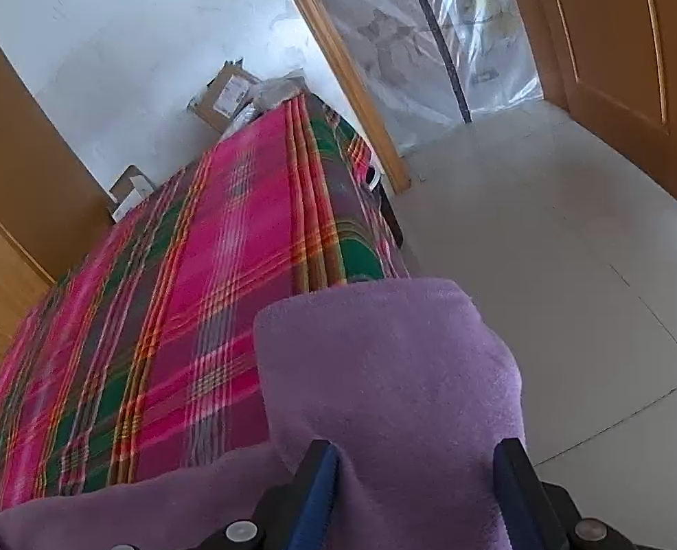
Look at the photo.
Q: Estimate the camera's range to point (435, 528). Answer in centimeters. Format: JSON
A: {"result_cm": 9.3}
Q: Estimate the camera's range to point (510, 285). Answer in centimeters. Format: JSON
A: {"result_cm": 105.2}
Q: Estimate the camera's range to point (380, 270). Answer in centimeters. Format: JSON
A: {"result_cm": 22.1}
Q: Estimate the camera's range to point (464, 219). Answer in centimeters. Format: JSON
A: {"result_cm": 133.9}
Q: Estimate the camera's range to point (182, 448). Answer in centimeters. Format: JSON
A: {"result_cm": 18.6}
Q: Estimate the camera's range to point (198, 220). Answer in centimeters. Format: JSON
A: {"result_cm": 39.9}
Q: How far is point (614, 122) from where the picture was taken? Answer in centimeters. Format: JSON
A: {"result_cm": 115.3}
